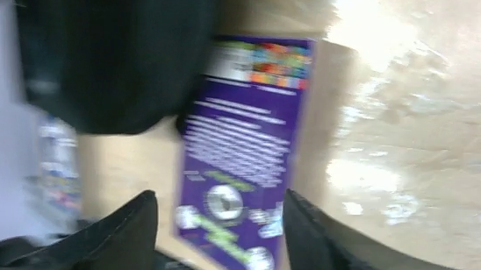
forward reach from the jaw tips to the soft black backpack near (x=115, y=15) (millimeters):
129
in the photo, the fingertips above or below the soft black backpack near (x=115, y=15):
below
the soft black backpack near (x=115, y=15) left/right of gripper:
left
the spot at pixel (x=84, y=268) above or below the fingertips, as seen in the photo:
below
